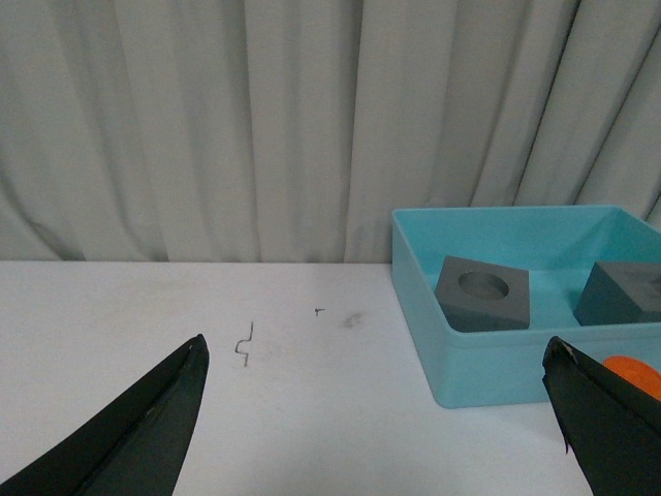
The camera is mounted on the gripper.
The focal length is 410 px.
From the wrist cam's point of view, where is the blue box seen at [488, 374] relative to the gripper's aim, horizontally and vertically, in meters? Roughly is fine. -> right: 0.13m, then down: 0.20m
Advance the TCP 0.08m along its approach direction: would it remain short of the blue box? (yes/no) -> yes
